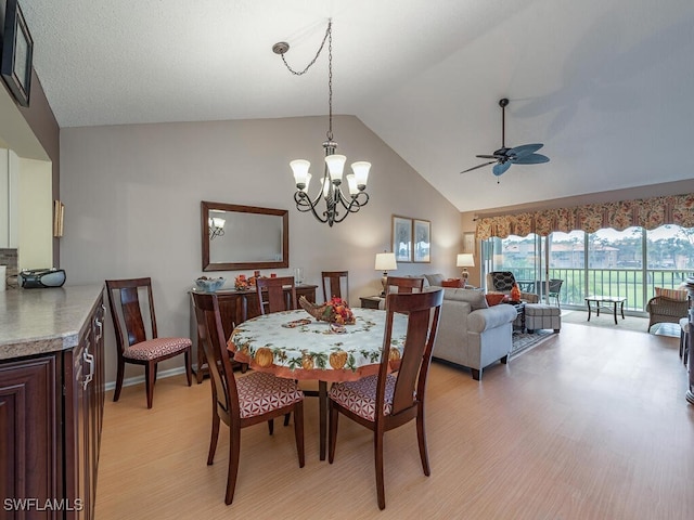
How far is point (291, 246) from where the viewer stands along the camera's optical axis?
4363mm

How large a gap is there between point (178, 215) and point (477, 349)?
3.35m

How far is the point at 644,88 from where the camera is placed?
367 cm

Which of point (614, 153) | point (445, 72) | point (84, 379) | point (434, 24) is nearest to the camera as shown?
point (84, 379)

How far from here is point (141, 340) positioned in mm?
3025

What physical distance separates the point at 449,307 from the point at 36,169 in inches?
146

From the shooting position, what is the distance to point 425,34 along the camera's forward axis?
2.88 m

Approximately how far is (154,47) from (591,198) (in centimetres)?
706

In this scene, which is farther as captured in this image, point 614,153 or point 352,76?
point 614,153

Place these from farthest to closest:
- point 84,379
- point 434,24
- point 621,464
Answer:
1. point 434,24
2. point 621,464
3. point 84,379

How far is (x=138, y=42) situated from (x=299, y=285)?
2785mm

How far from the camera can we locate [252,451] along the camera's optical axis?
6.88 feet

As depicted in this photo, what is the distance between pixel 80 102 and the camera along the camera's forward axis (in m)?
2.48

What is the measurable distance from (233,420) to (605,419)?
104 inches

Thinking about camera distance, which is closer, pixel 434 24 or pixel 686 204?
pixel 434 24

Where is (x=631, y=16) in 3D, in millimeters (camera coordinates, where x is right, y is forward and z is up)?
(2549, 2900, 2180)

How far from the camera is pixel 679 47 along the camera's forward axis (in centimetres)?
315

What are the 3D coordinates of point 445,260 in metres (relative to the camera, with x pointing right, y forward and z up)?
(2.17, 7.17, -0.01)

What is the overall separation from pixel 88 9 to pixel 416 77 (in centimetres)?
342

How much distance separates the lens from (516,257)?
7391 millimetres

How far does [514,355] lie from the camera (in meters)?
3.95

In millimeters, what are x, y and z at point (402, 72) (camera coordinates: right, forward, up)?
(626, 3633, 2110)

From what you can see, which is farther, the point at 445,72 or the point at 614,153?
the point at 614,153
